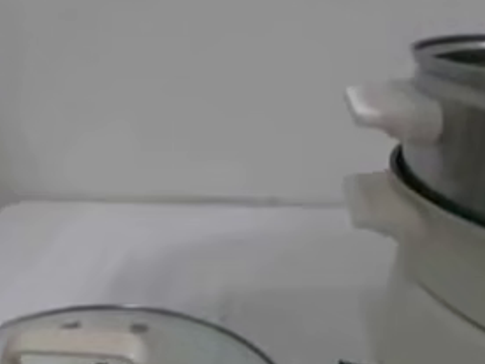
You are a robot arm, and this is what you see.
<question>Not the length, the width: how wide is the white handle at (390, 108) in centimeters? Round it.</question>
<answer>5</answer>
